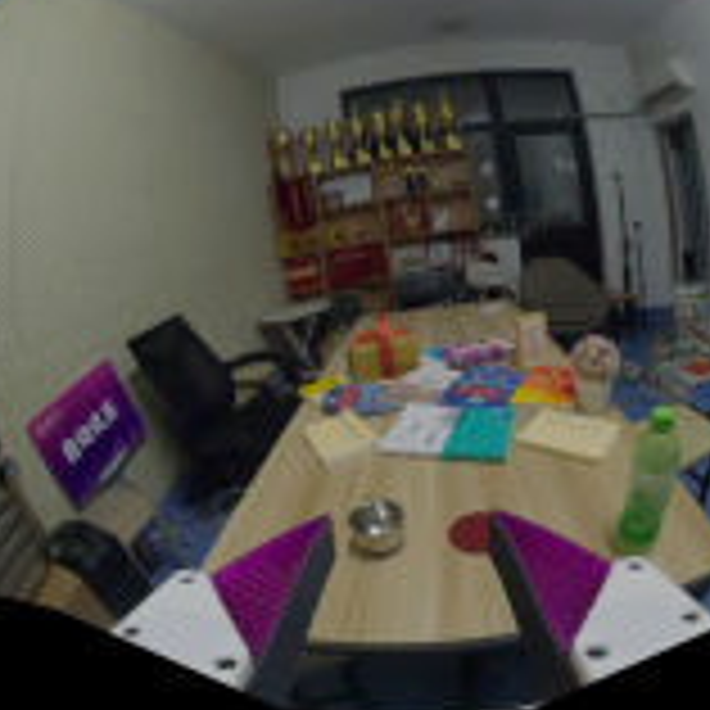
Going by depth from the camera, is the black office chair at (201, 395) the nearer one relative to the surface at (386, 572)? no
Kindly provide the distance between the green bottle at (648, 481) and the small metal bowl at (377, 526). Use metres. Roughly is fine. Answer in a sentence. The distance is about 0.4 m.
Which is the more faraway one, the small metal bowl at (377, 526) or the green bottle at (648, 481)? Answer in a sentence. The small metal bowl is the more distant one.
So how far away from us is the wooden table at (468, 576) in this picture (metres)? Roughly is fine. Tell me briefly. Approximately 0.5 m.
In this picture, how far from the camera is the purple sign at (88, 427) (metres)? Roughly is fine. Tell me briefly. About 1.3 m.
how much further is the surface at (431, 228) than the surface at (332, 626) from the cam
Use metres. Roughly is fine. Tell me briefly. 3.0 m behind.
